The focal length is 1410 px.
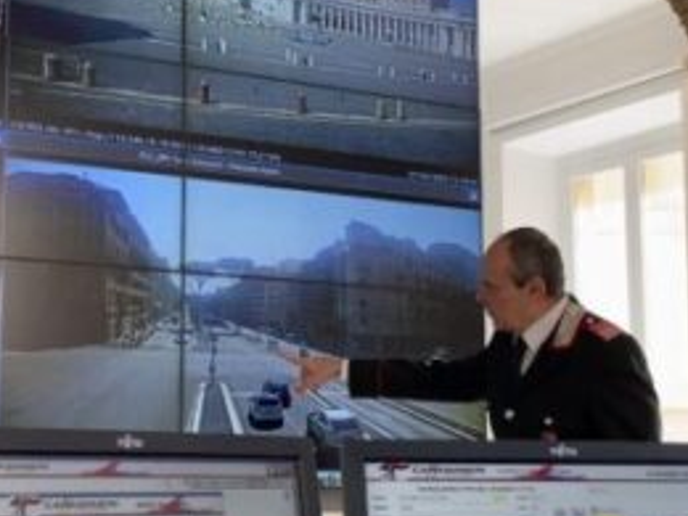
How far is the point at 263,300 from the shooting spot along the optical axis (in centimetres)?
371

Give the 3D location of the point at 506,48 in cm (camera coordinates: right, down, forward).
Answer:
(120, -155, 1046)

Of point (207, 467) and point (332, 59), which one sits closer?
point (207, 467)

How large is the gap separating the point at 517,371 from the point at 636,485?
2315 mm

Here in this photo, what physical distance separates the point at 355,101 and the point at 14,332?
1.12 meters

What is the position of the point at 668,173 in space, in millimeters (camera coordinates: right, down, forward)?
(2362, -620, 10362)

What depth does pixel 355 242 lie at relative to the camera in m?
3.81

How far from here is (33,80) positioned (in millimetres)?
3458

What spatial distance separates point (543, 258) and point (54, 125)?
150 centimetres

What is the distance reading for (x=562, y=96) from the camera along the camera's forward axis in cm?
1028

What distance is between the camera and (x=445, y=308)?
13.0ft

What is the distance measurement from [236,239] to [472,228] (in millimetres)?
715

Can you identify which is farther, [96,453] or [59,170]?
[59,170]

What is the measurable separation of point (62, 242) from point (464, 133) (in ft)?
3.96

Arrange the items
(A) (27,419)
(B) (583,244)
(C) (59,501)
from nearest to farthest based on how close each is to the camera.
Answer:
(C) (59,501), (A) (27,419), (B) (583,244)

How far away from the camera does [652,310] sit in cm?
1037

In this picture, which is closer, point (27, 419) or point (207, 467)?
point (207, 467)

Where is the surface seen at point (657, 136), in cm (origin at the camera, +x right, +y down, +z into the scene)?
(229, -89, 1035)

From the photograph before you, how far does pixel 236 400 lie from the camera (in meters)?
3.67

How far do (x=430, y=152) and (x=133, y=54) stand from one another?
88 centimetres

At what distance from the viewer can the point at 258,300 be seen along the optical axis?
3.71 meters

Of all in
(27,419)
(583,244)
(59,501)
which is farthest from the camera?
(583,244)

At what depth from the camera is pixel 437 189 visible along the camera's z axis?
394 centimetres
